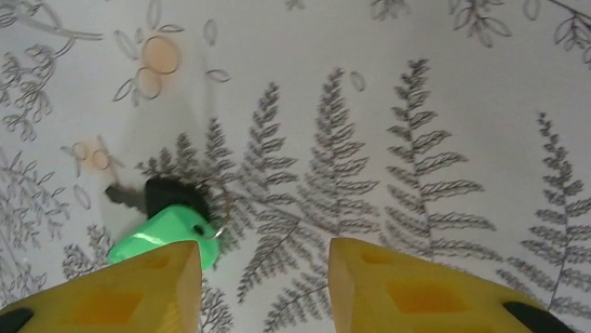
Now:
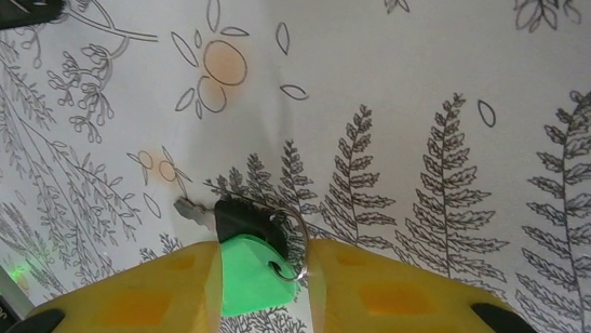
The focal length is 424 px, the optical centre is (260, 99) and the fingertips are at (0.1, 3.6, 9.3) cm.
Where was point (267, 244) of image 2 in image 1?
[192, 209]
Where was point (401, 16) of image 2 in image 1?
[297, 12]
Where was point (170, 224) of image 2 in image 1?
[99, 213]
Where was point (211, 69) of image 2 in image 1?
[149, 61]
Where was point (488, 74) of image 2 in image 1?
[357, 51]
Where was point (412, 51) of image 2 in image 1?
[305, 38]
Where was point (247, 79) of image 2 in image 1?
[180, 67]
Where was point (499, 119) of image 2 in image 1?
[366, 85]
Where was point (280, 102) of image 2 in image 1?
[206, 85]
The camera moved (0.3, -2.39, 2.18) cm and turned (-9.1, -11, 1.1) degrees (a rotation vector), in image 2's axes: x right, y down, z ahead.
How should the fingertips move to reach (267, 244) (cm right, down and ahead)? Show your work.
Match in image 1: (192, 209)
Lens distortion: small
With the camera's turn undone = (192, 209) rotated by (9.1, 11, -1.1) degrees = (276, 139)
Disparity in y = 139 - 244 = -105 px
Pixels from centre = 139 - 99 = 40 px
Depth = (focal length · move down - pixels from centre · move ahead) / disparity = (424 · (-2.39) - 40 · 2.18) / (-105) = (-1013.36 - 87.2) / (-105) = -1100.56 / (-105) = 10.5 cm
Right of the camera = (x - centre x) · depth / focal length = (267 - 260) · 10.5 / 424 = 0.2 cm
Down from the camera = (y - centre y) · depth / focal length = (244 - 99) · 10.5 / 424 = 3.6 cm
Offset = (right, down, depth) - fingertips = (0.2, 3.6, 10.5) - (0.1, 3.6, 9.3) = (0.1, 0.0, 1.2) cm
Would closing now pinch that exact spot? maybe
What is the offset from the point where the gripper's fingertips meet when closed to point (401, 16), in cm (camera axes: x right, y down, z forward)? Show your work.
Match in image 1: (297, 12)
Lens distortion: small
With the camera's turn undone = (297, 12) rotated by (9.1, 11, -1.1) degrees = (383, -68)
Disparity in y = -68 - 16 = -84 px
Pixels from centre = -68 - 99 = -167 px
Depth = (focal length · move down - pixels from centre · move ahead) / disparity = (424 · (-2.39) - (-167) · 2.18) / (-84) = (-1013.36 - (-364.06)) / (-84) = -649.3 / (-84) = 7.7 cm
Right of the camera = (x - centre x) · depth / focal length = (401 - 260) · 7.7 / 424 = 2.6 cm
Down from the camera = (y - centre y) · depth / focal length = (16 - 99) · 7.7 / 424 = -1.5 cm
Offset = (right, down, depth) - fingertips = (2.6, -1.5, 7.7) - (0.1, 3.6, 9.3) = (2.5, -5.1, -1.6) cm
Would closing now pinch that exact spot? no
